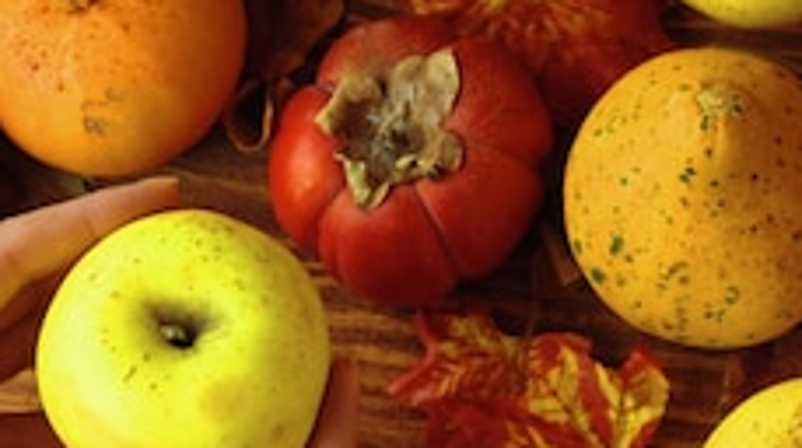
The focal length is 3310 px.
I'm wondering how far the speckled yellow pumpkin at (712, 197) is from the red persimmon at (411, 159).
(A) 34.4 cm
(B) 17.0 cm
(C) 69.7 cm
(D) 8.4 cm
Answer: (D)
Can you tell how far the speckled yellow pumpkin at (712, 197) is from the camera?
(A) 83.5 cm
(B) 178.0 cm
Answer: (A)
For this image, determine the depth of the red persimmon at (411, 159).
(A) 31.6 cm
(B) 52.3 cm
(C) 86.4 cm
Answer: (C)
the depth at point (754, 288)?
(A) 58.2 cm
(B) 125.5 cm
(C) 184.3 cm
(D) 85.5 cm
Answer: (D)
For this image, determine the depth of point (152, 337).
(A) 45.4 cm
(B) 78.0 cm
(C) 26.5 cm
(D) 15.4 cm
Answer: (B)
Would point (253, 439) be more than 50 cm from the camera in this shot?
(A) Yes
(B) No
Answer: (A)
